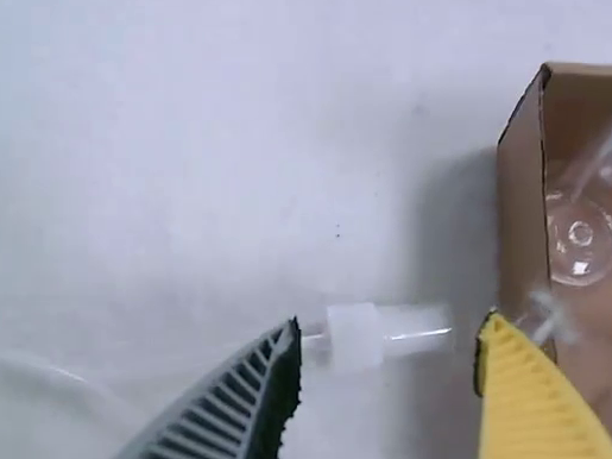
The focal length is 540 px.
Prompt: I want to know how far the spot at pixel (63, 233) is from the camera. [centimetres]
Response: 19.6 centimetres

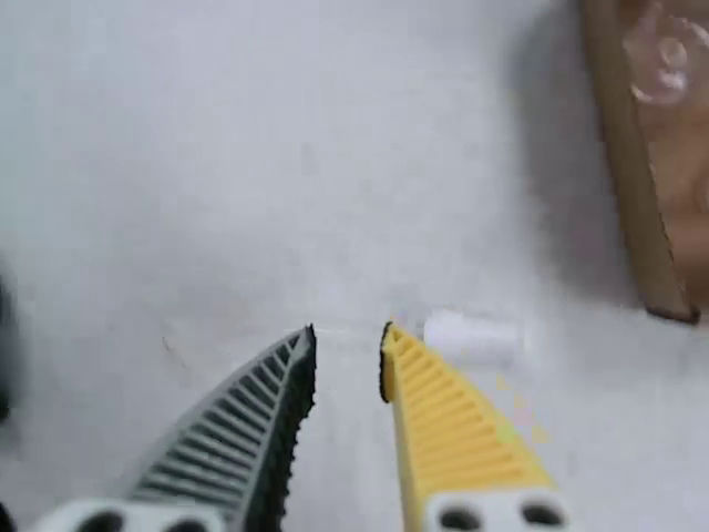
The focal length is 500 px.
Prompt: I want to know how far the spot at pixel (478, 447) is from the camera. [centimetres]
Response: 9.1 centimetres

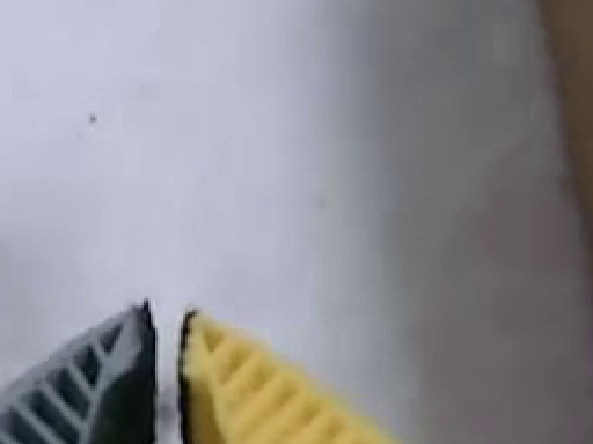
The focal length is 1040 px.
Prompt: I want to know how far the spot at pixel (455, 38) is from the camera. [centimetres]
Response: 16.3 centimetres

